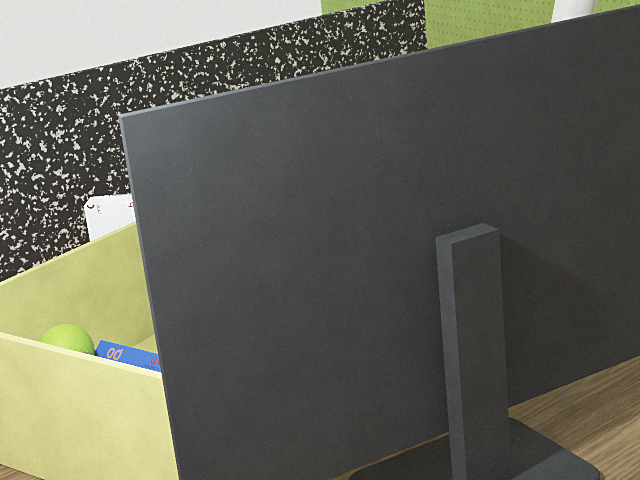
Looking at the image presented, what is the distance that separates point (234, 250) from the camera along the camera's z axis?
0.934 metres

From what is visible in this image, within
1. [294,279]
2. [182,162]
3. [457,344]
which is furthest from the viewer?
[457,344]

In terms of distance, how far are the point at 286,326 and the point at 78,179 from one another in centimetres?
108.4

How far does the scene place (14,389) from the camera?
47.71 inches

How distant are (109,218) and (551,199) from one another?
74.7 centimetres

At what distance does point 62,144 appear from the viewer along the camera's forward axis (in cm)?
193.6

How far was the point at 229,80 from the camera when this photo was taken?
2142mm

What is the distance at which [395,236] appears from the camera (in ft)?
3.322

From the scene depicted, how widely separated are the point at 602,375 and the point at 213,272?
607 mm

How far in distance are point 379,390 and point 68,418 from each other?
34.7 centimetres

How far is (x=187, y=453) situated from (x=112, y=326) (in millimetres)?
577

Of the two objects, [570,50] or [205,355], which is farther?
[570,50]

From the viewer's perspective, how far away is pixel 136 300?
1.540 meters

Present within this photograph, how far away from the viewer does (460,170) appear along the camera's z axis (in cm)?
103.1

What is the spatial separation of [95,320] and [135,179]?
0.645m

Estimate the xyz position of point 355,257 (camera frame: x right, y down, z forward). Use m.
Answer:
(0.032, 0.016, 0.996)

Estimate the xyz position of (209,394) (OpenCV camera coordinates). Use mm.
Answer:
(-95, 133, 956)

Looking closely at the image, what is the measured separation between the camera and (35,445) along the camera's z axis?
1.225 metres

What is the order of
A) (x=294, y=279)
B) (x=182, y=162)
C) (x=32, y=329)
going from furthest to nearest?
(x=32, y=329), (x=294, y=279), (x=182, y=162)

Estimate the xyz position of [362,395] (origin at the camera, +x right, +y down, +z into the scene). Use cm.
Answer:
(4.0, 14.6, 103.9)

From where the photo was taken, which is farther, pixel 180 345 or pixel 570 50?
pixel 570 50

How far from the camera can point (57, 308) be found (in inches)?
56.07
